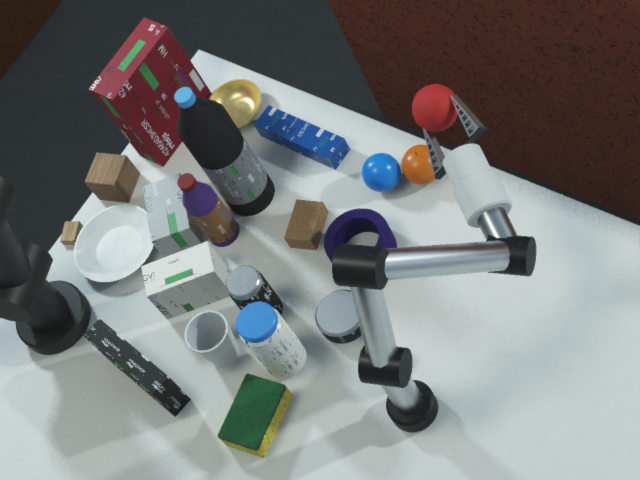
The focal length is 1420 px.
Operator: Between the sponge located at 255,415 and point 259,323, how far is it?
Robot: 0.16 m
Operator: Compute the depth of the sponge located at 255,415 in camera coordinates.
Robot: 2.25 m
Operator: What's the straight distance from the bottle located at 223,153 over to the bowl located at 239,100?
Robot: 0.31 m
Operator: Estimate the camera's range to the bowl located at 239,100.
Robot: 2.62 m
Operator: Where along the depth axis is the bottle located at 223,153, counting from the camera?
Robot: 2.33 m
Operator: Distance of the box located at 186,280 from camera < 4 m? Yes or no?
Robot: Yes
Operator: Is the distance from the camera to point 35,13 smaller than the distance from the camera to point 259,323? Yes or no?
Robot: No
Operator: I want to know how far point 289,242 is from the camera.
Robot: 2.41 m
